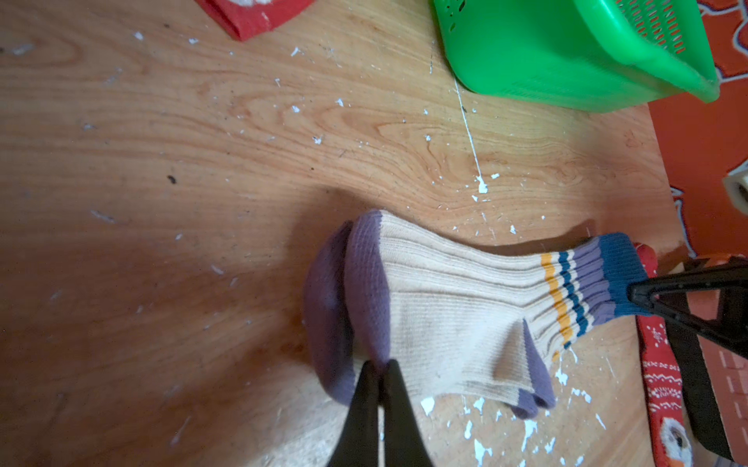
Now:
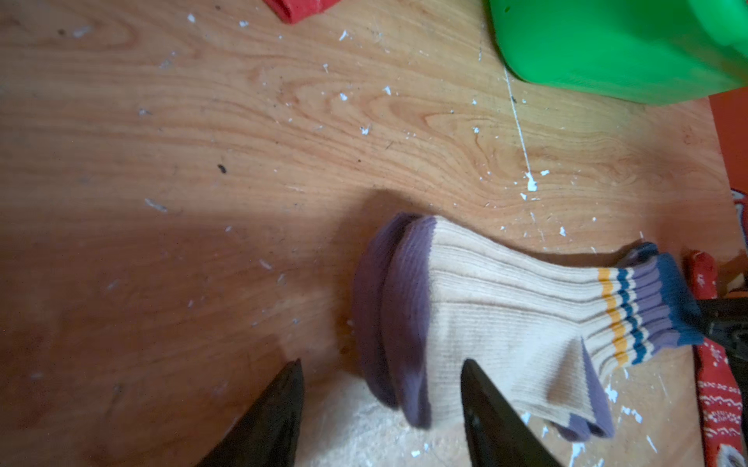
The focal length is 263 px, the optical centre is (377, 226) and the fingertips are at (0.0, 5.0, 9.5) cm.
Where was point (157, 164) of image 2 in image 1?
[103, 177]
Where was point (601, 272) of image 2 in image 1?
[543, 257]
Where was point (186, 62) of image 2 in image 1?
[133, 78]
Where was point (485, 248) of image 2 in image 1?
[432, 241]
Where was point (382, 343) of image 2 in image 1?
[335, 335]
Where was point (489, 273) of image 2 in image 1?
[436, 263]
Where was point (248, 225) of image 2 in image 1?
[199, 233]
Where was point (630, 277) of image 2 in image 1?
[571, 258]
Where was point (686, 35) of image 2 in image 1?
[598, 55]
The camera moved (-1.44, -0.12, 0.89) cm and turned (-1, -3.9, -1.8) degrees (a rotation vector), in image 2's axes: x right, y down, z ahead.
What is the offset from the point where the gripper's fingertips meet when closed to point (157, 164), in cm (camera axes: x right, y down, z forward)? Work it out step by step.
Same point in image 1: (103, 177)
Lens distortion: small
With the camera's turn undone = (103, 177) rotated by (1, 3.9, 1.8) degrees = (139, 168)
Parallax in x = 139 − 157 = -18 px
Pixels from centre = 139 − 377 = -238 px
Depth = (focal length × move right − pixels from centre × move ahead) / parallax = (263 × (-1.44) − (-238) × 0.89) / (-18) = (-378.72 − (-211.82)) / (-18) = -166.9 / (-18) = 9.3 cm
Right of the camera ≈ -7.8 cm
Down from the camera ≈ -2.0 cm
Offset = (right, down, depth) − fingertips = (-7.8, -2.0, 9.3) − (0.0, 5.0, 9.5) = (-7.8, -7.0, -0.2) cm
Between the fingers? no
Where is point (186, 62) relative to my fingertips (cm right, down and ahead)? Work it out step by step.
Same point in image 1: (133, 78)
Lens distortion: small
With the camera's turn undone = (133, 78) rotated by (1, 3.9, 1.8) degrees = (167, 74)
Parallax in x = 167 − 186 = -19 px
Pixels from centre = 167 − 377 = -210 px
Depth = (focal length × move right − pixels from centre × move ahead) / parallax = (263 × (-1.44) − (-210) × 0.89) / (-19) = (-378.72 − (-186.9)) / (-19) = -191.82 / (-19) = 10.1 cm
Right of the camera ≈ -7.4 cm
Down from the camera ≈ -5.9 cm
Offset = (right, down, depth) − fingertips = (-7.4, -5.9, 10.1) − (0.0, 5.0, 9.5) = (-7.4, -10.9, 0.6) cm
Between the fingers? no
